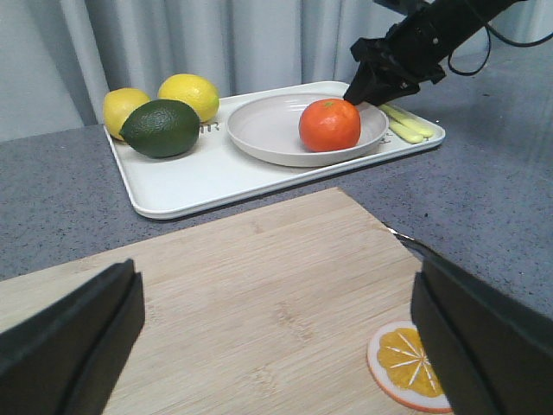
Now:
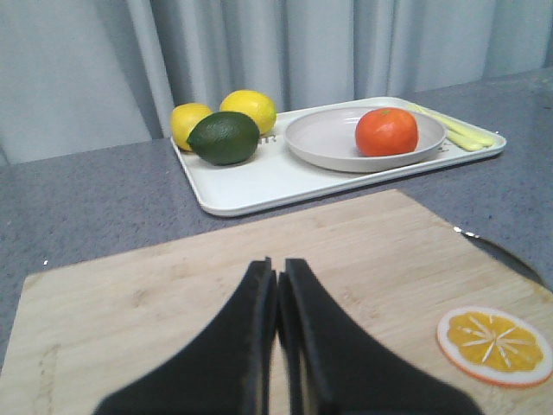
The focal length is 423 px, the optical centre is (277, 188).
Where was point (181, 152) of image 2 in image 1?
[115, 142]
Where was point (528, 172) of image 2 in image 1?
[464, 166]
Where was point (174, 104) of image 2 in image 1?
[108, 86]
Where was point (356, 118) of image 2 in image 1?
[301, 106]
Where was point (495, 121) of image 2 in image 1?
[436, 109]
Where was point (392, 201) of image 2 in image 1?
[333, 201]
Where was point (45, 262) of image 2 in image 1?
out of view
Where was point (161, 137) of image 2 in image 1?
[94, 122]
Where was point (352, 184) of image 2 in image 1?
[295, 180]
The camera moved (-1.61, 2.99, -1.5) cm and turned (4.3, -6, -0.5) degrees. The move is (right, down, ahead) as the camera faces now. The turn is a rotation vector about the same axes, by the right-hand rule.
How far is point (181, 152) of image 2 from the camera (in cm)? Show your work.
Same point in image 1: (115, 142)
Lens distortion: small
Without the rotation = (115, 142) rotated by (-4.3, 6, 0.5) degrees = (165, 174)
Parallax in y = 174 - 152 = 22 px
Pixels from centre = 174 - 188 = -14 px
Depth = (focal length * move down - pixels from centre * move ahead) / parallax = (423 * 2.99 - (-14) * (-1.5)) / 22 = (1264.77 - 21) / 22 = 1243.77 / 22 = 56.5 cm
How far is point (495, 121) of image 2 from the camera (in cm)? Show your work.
Same point in image 1: (436, 109)
Lens distortion: small
Without the rotation = (436, 109) rotated by (-4.3, 6, 0.5) degrees = (487, 140)
Parallax in y = 140 - 121 = 19 px
Pixels from centre = 140 - 188 = -48 px
Depth = (focal length * move down - pixels from centre * move ahead) / parallax = (423 * 2.99 - (-48) * (-1.5)) / 19 = (1264.77 - 72) / 19 = 1192.77 / 19 = 62.8 cm
